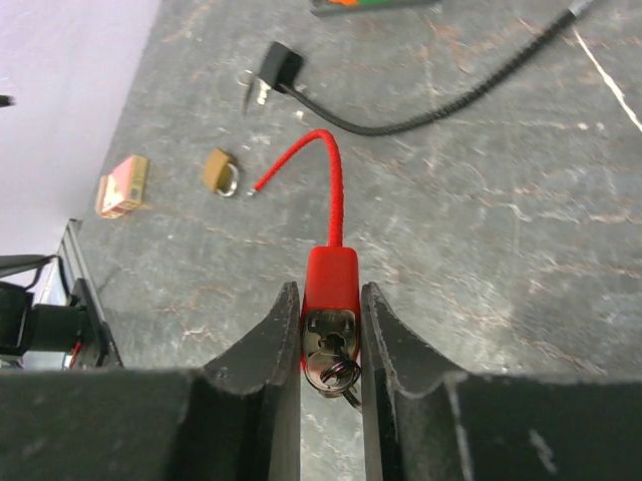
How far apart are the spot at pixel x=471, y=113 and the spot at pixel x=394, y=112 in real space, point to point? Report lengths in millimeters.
Approx. 55 mm
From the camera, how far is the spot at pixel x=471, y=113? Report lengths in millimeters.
Approx. 227 mm
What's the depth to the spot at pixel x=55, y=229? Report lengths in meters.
Approx. 0.842 m
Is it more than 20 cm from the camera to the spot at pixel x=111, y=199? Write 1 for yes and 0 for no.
1
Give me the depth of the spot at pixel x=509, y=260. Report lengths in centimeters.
Approx. 19.5 cm
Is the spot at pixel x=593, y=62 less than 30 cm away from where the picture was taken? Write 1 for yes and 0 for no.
1
